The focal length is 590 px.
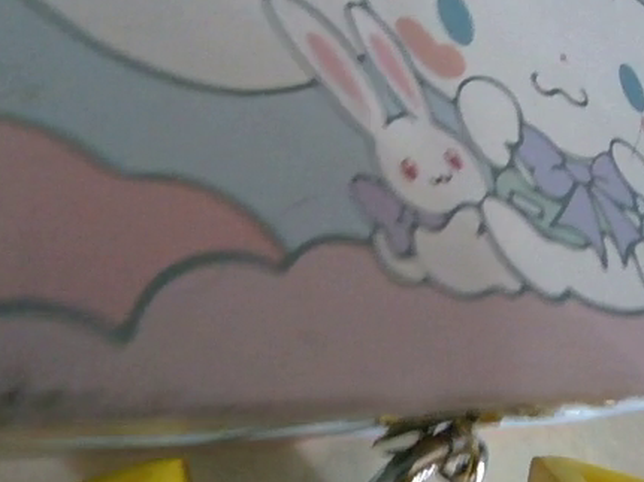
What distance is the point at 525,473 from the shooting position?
141 millimetres

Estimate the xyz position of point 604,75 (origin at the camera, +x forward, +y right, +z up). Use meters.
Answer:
(0.080, 0.039, 0.023)

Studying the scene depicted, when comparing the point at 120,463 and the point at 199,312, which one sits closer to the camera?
the point at 199,312

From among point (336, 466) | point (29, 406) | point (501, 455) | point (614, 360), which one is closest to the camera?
point (29, 406)

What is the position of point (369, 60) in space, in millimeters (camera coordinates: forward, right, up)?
(58, 5, 18)

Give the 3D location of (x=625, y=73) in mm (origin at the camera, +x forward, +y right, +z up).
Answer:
(83, 44, 24)

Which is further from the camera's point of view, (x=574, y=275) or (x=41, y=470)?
(x=41, y=470)

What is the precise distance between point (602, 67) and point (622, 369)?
44 millimetres

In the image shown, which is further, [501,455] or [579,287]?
[501,455]

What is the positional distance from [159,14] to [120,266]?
2.2 cm

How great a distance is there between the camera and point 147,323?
38 millimetres

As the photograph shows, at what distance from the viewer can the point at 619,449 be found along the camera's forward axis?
0.161 meters

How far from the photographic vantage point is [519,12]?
0.075m

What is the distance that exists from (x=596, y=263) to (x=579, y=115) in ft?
0.068

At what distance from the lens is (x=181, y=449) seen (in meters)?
0.106

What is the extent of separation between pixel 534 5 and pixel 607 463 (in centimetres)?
13.3

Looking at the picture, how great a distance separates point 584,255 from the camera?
0.208ft

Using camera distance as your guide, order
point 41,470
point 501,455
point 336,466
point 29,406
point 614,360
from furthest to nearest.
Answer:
1. point 501,455
2. point 336,466
3. point 41,470
4. point 614,360
5. point 29,406

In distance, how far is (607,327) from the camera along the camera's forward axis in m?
0.061

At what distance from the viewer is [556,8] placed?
0.080 m

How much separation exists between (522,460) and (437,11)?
11.7 cm

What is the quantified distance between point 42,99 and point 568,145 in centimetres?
5.7

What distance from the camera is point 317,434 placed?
11.9 centimetres
